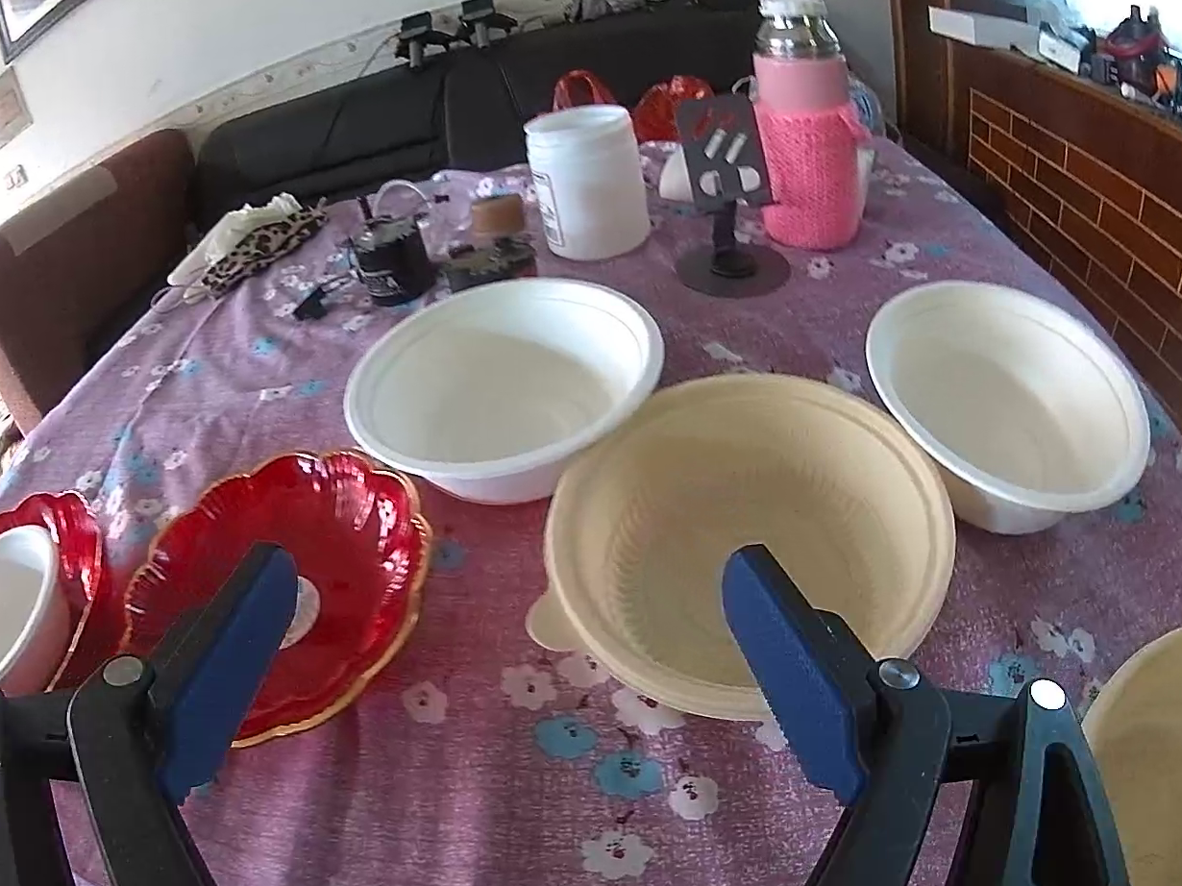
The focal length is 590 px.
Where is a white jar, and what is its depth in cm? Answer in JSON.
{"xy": [584, 161], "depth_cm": 40.3}
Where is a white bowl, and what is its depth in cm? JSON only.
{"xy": [482, 395], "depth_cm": 33.2}
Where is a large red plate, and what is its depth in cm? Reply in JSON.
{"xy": [350, 521], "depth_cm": 28.0}
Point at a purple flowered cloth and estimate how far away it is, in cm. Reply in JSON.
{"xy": [499, 807], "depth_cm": 16.2}
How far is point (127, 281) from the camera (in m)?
1.434
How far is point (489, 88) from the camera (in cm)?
135.2
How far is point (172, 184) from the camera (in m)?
1.610
